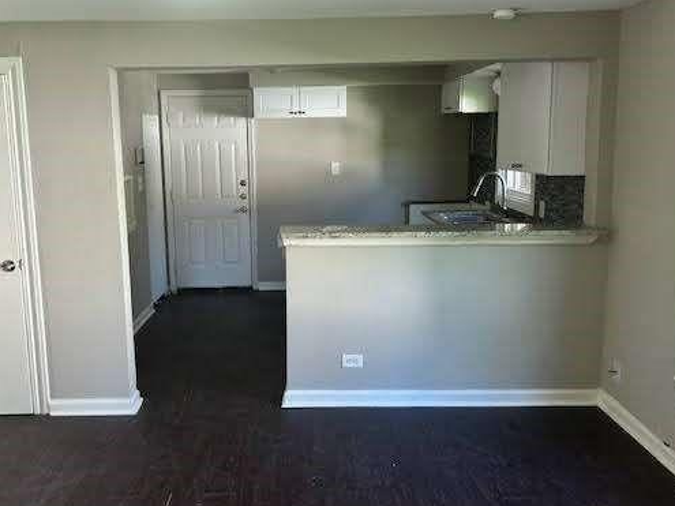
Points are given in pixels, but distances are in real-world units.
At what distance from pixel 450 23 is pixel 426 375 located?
1993mm

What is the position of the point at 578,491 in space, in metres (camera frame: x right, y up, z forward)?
(1.08, -1.07, 2.95)

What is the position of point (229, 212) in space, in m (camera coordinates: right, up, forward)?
(-1.09, 0.42, 6.41)

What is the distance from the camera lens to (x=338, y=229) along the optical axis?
3693mm

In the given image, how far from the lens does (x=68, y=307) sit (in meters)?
3.57

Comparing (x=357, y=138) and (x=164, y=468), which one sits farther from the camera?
(x=357, y=138)

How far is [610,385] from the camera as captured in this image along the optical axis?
3.74 m

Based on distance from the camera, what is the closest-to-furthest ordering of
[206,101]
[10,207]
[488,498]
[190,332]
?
[488,498], [10,207], [190,332], [206,101]

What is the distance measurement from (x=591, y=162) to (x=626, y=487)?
1.71 m

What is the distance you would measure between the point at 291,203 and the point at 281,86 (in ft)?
3.81

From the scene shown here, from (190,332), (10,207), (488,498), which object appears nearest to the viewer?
(488,498)

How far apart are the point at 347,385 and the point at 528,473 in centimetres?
114

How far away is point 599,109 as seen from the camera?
3562 millimetres

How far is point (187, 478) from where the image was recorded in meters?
3.01

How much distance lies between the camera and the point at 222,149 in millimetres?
6251

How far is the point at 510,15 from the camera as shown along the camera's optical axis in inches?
130

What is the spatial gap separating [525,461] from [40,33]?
3.32 metres

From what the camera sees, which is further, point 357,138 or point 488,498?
point 357,138

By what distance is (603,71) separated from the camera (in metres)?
3.51

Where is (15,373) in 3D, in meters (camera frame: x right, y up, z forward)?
(-1.85, -0.69, 3.59)

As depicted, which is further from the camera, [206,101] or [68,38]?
[206,101]

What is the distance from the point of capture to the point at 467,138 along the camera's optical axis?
6.26m

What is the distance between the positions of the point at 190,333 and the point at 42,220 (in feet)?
6.42
